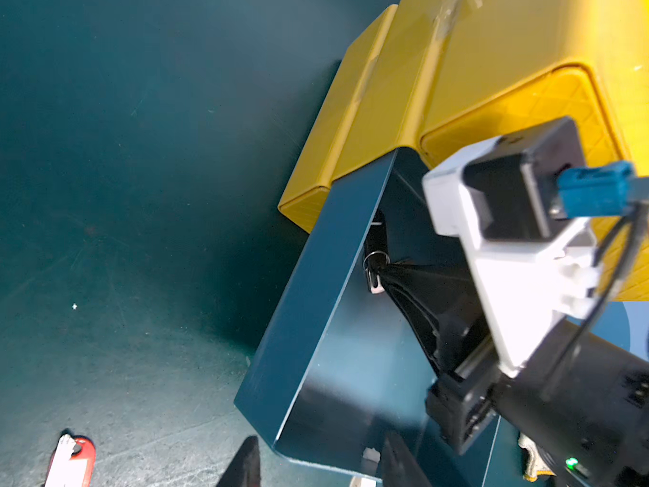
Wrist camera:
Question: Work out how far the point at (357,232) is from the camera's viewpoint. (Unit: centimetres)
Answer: Approx. 16.5cm

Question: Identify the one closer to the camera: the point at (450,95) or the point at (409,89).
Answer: The point at (450,95)

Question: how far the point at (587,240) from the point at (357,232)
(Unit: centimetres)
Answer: Approx. 9.5cm

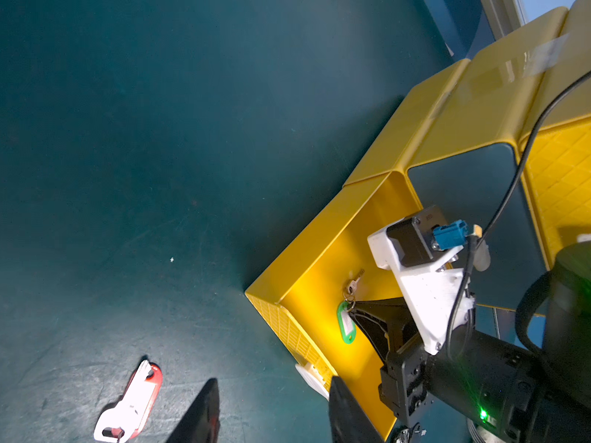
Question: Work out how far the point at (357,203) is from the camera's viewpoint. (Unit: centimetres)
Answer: Approx. 22.3cm

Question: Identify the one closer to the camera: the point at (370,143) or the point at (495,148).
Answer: The point at (495,148)

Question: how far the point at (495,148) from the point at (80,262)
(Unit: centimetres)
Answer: Approx. 28.0cm

